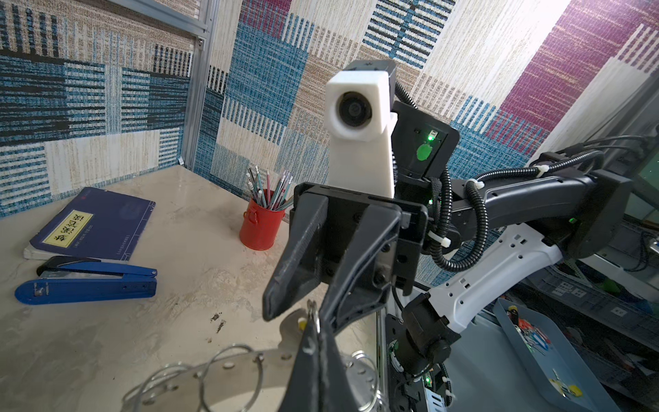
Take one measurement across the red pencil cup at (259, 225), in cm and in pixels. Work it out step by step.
Real span ≈ 8.3 cm
Edges: (243, 220), (277, 232)
Apparent span = √((277 - 243)² + (232 - 220)²) = 36 px
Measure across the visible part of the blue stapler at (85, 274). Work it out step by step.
Real span ≈ 6.4 cm
Edges: (84, 258), (87, 301)
Apparent span = √((87 - 84)² + (301 - 258)²) = 43 px
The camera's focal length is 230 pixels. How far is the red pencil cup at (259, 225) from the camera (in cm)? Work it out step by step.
Distance from the camera = focal length · real span / apparent span = 230 · 8.3 / 36 = 53.0 cm
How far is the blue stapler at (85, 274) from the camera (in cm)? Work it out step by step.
Distance from the camera = focal length · real span / apparent span = 230 · 6.4 / 43 = 34.2 cm
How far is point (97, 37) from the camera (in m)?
0.442
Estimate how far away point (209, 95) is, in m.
0.718
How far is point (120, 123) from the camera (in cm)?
55.5
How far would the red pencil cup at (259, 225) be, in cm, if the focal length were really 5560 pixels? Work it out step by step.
Distance from the camera = focal length · real span / apparent span = 5560 · 8.3 / 36 = 1281.9 cm
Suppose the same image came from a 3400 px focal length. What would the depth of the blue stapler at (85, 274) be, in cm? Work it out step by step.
Distance from the camera = focal length · real span / apparent span = 3400 · 6.4 / 43 = 506.0 cm
